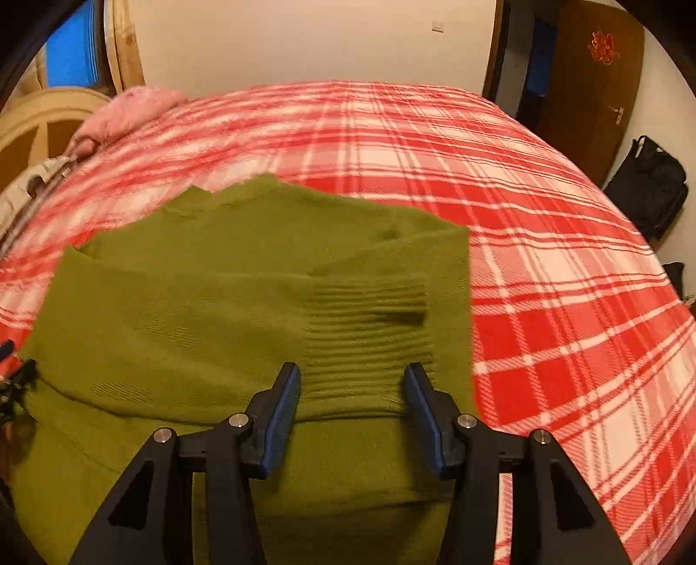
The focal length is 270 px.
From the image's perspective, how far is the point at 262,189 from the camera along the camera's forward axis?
217mm

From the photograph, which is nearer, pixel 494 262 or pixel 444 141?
pixel 494 262

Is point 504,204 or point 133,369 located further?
point 504,204

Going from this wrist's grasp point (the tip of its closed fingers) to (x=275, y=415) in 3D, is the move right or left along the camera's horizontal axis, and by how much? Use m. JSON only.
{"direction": "left", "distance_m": 0.026}

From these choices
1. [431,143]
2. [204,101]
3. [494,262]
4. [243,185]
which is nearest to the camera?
[494,262]

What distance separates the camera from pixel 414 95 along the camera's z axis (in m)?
0.61

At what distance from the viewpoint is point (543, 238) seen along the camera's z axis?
0.22 metres

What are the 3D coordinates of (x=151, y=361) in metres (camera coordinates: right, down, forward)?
(-0.111, 0.035, 0.116)

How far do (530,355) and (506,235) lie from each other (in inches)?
4.78

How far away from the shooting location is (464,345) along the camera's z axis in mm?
131

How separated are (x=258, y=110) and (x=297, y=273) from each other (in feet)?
1.82

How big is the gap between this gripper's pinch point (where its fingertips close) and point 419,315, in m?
0.04

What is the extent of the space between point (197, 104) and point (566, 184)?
3.768 feet

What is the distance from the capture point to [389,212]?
0.20 metres

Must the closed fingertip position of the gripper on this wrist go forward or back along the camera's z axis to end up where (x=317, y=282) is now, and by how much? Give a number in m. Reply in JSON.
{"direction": "forward", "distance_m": 0.024}

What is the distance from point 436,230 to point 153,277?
21.5 cm

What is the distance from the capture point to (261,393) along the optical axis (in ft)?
0.30

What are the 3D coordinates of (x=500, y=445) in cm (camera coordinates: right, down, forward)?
(4.9, 4.8, 6.7)

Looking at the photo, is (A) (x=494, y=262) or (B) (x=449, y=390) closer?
(B) (x=449, y=390)

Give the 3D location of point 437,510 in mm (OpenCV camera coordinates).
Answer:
(38, 93, 85)

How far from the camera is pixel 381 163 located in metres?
0.27

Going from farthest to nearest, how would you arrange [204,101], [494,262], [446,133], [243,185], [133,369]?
1. [204,101]
2. [446,133]
3. [243,185]
4. [494,262]
5. [133,369]

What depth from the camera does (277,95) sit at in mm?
602

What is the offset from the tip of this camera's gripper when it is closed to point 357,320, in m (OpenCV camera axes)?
(0.003, -0.026, 0.005)

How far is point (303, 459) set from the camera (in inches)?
3.88

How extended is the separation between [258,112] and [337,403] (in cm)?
61.7

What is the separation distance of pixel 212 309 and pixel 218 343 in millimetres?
26
